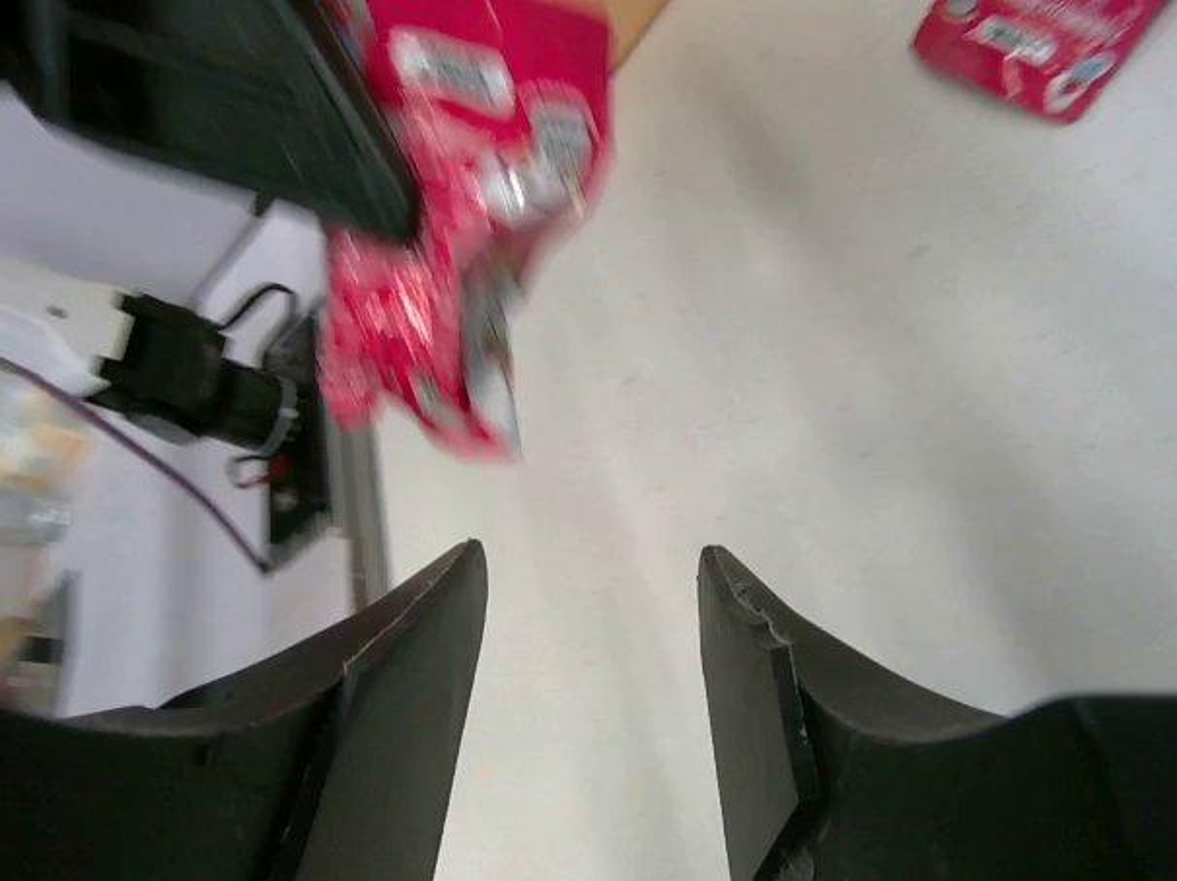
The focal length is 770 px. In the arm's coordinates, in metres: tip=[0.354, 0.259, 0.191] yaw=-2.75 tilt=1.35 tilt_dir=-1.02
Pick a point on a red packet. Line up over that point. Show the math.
Red packet: pixel (1043, 57)
Going straight down, the gripper lands at: (873, 680)
Error right in the image ~ 0.103 m
Error up in the image ~ 0.226 m
Image right, in the arm's axes = (cos(yaw), sin(yaw)) = (cos(-2.75), sin(-2.75)) = (-0.924, -0.382)
Image up, in the arm's axes = (-sin(yaw), cos(yaw)) = (0.382, -0.924)
Move = error right * image right + error up * image up = 0.103 * (-0.924, -0.382) + 0.226 * (0.382, -0.924) = (-0.009, -0.248) m
Target = tip + move = (0.354, 0.259) + (-0.009, -0.248) = (0.345, 0.011) m
Distance to move = sqrt((-0.009)**2 + (-0.248)**2) = 0.248 m
Lined up to begin with (within 0.02 m)? 0.248 >= 0.02, so no
